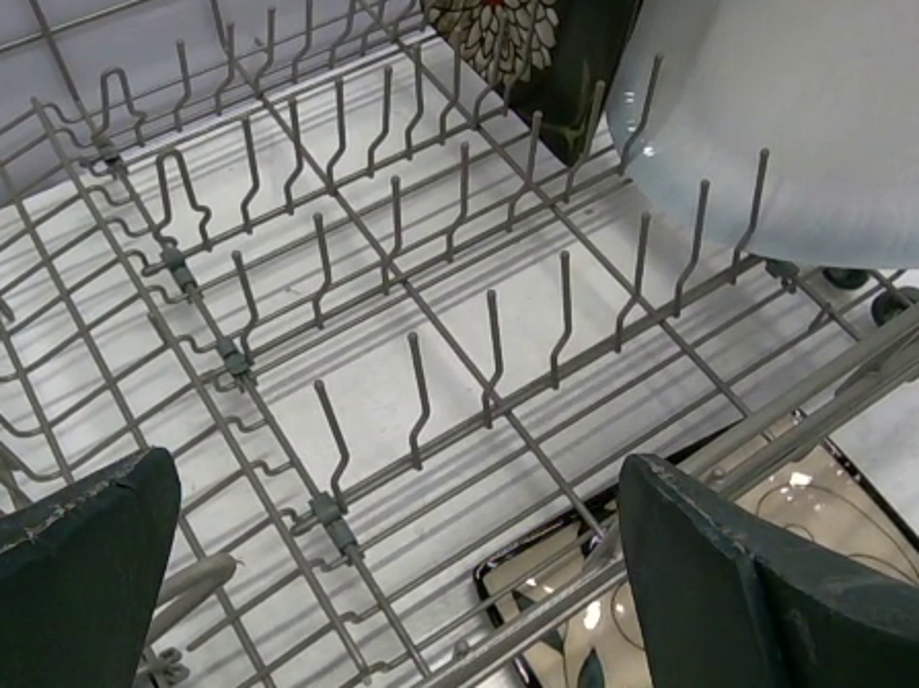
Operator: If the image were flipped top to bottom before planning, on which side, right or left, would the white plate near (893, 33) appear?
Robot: right
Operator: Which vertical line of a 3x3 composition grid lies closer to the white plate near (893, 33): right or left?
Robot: right
